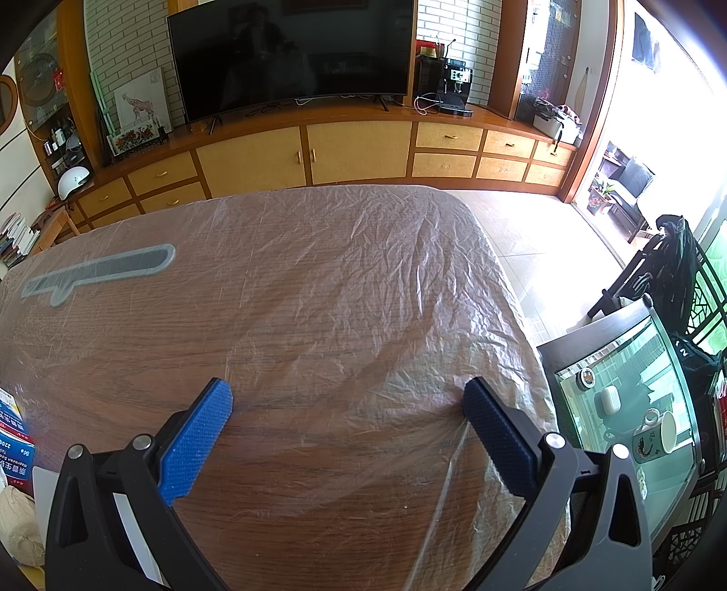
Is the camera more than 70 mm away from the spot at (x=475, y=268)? Yes.
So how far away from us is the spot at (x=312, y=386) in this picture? 114 mm.
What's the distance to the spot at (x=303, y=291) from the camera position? 143 mm.
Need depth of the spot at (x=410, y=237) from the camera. 167 mm.
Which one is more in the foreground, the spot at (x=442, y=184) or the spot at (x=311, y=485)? The spot at (x=311, y=485).
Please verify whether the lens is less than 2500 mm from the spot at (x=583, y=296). Yes.
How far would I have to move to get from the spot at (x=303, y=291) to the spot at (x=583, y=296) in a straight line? 1601 mm.
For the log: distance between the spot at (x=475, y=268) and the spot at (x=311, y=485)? 141 mm.
